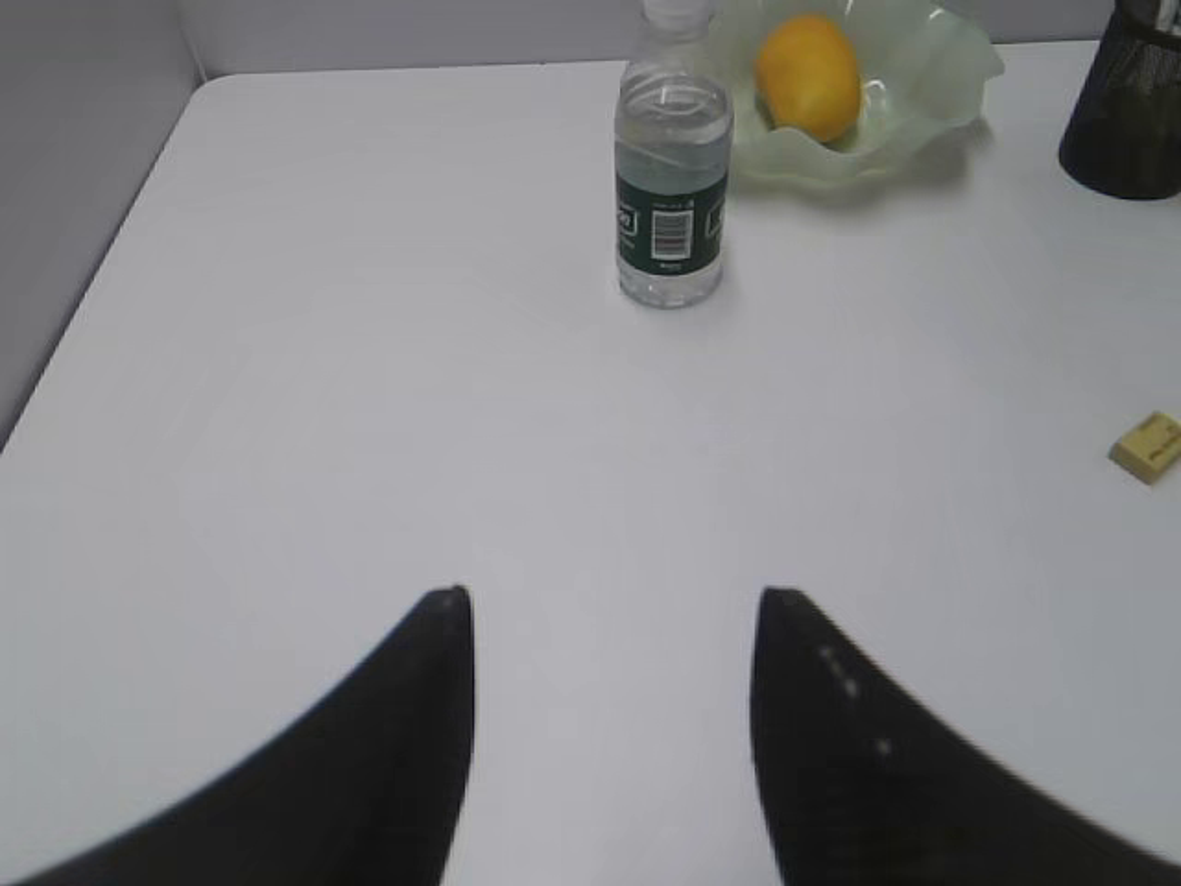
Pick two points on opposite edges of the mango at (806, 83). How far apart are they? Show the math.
Actual size: about 7.4 cm
Edges: (753, 83), (862, 83)
Apparent size = 862 - 753 = 109 px
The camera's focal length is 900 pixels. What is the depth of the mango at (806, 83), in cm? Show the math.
Distance = focal length * actual size / apparent size = 900 * 7.4 / 109 = 61.1 cm
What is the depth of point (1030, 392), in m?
0.453
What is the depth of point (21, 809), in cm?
33.6
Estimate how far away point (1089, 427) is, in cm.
43.6
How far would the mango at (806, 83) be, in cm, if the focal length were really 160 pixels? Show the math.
Distance = focal length * actual size / apparent size = 160 * 7.4 / 109 = 10.9 cm
